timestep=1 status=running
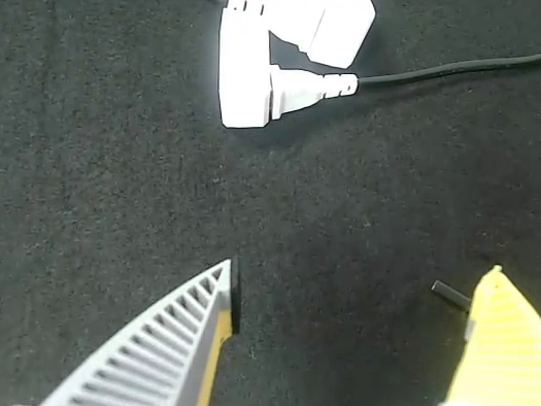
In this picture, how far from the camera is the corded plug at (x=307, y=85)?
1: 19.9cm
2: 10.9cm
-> 1
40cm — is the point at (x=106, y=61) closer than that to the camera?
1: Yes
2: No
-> 1
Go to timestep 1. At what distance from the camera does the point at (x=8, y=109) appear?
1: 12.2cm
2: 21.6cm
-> 2
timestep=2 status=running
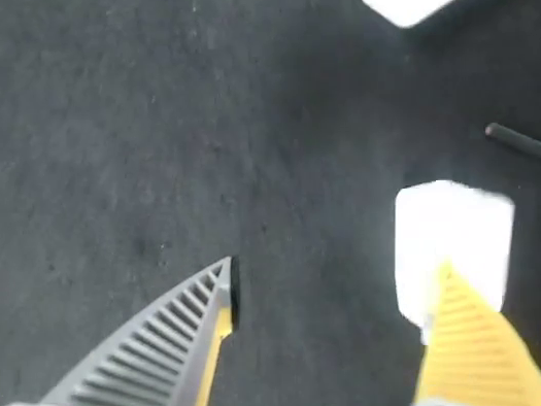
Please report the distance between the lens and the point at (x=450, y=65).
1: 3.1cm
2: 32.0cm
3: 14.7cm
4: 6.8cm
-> 3
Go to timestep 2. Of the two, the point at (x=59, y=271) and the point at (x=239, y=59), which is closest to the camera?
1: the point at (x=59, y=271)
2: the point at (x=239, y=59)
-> 2
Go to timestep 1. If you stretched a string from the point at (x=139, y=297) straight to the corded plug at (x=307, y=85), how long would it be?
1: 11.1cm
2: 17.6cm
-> 1
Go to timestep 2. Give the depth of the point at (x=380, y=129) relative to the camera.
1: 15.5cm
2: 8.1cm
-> 1
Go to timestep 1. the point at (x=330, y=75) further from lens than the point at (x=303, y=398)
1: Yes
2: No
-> 1
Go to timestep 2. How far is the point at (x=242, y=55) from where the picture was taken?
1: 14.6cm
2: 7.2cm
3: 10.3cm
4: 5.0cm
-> 1
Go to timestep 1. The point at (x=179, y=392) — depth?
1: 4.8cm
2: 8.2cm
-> 2
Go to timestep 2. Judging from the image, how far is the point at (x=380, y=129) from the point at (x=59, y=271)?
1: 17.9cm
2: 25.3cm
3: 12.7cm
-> 3
